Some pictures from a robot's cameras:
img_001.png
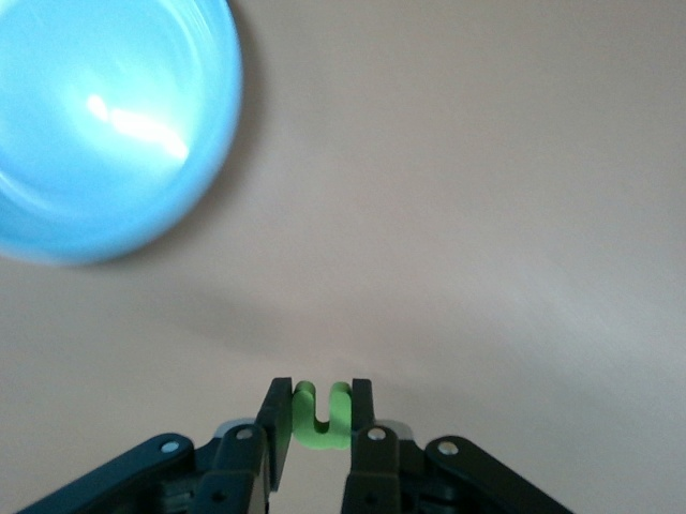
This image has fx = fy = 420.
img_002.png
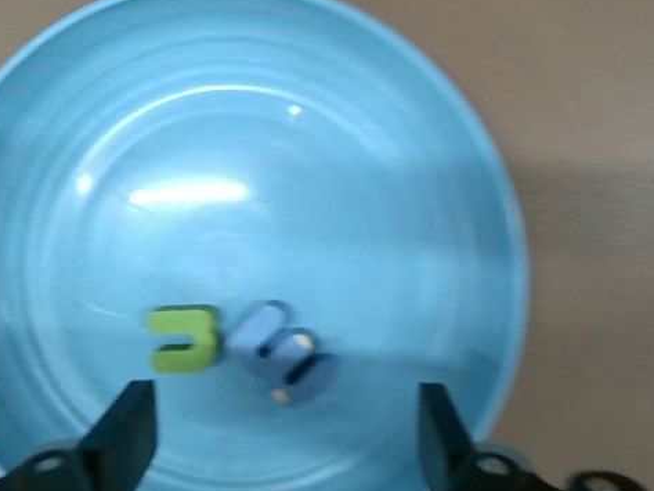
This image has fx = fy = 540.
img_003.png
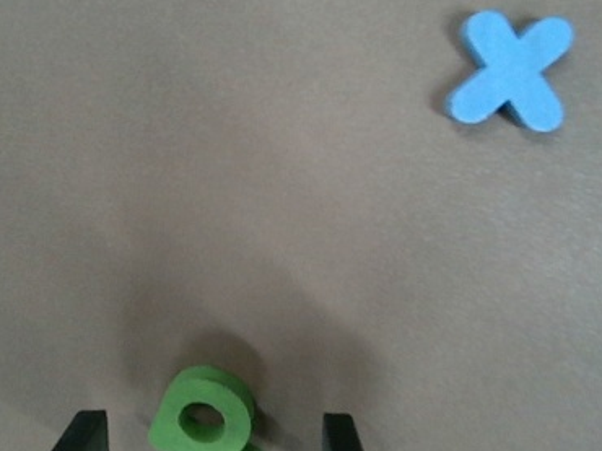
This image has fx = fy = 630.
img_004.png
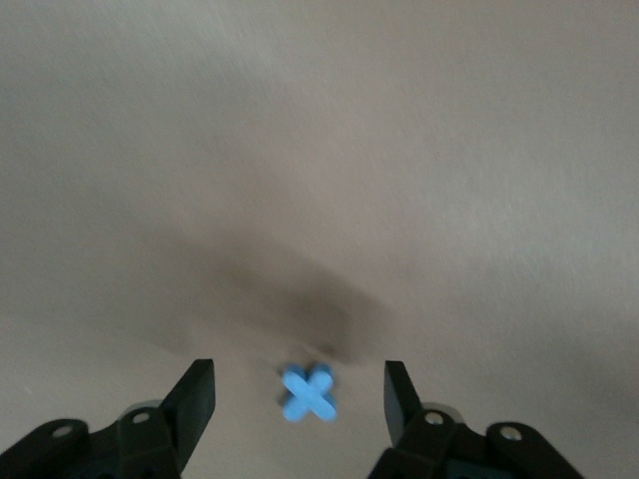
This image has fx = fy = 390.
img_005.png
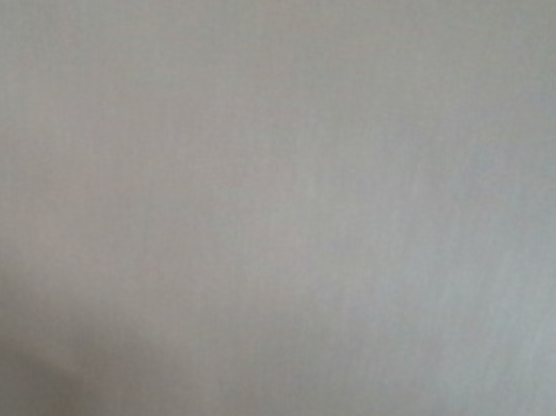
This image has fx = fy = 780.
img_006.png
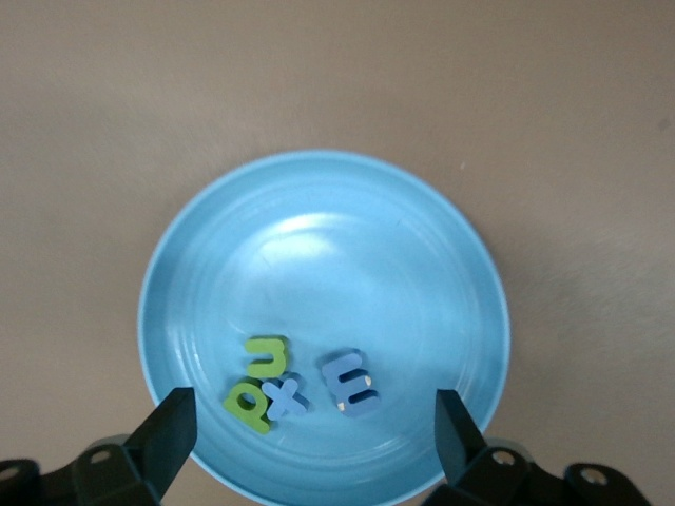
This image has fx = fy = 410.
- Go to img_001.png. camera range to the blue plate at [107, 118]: 0.235 m
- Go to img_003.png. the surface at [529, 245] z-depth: 0.152 m
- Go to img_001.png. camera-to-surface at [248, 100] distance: 0.239 m
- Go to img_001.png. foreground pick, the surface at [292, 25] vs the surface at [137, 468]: the surface at [137, 468]
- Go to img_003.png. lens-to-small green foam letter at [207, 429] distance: 0.159 m
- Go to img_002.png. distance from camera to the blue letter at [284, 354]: 0.192 m
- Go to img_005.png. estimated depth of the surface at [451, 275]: 0.198 m
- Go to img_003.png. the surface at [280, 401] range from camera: 0.161 m
